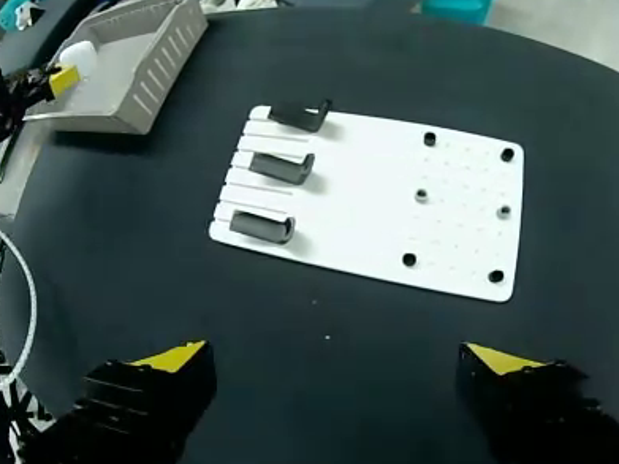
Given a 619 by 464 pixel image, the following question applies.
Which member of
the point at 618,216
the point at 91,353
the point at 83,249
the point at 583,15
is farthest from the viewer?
the point at 583,15

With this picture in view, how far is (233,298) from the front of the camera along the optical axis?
323mm

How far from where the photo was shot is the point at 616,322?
0.720 ft

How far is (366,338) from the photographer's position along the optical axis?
284mm

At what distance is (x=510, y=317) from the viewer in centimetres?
25.5

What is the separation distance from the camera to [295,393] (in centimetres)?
28.7

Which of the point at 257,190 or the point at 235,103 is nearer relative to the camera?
the point at 257,190

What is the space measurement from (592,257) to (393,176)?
0.225m

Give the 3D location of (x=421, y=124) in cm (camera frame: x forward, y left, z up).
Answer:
(32.1, -11.6, 11.3)

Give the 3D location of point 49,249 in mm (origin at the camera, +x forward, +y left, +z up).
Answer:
(419, 421, -30)

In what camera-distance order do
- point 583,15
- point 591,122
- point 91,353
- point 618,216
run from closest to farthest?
point 618,216
point 591,122
point 91,353
point 583,15

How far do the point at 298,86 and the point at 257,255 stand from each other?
0.204 m

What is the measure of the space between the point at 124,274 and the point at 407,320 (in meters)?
0.328

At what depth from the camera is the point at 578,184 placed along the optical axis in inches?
10.34

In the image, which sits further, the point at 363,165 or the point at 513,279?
the point at 363,165

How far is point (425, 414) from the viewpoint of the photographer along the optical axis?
0.254m

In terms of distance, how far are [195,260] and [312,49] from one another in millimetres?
293

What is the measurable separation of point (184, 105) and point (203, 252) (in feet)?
0.694

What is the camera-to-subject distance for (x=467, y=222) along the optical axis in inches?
10.93

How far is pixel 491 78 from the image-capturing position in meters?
0.315

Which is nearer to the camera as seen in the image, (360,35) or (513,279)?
(513,279)

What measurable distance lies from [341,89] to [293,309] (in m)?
0.245

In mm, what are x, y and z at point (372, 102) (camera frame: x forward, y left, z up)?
(341, -68, 142)
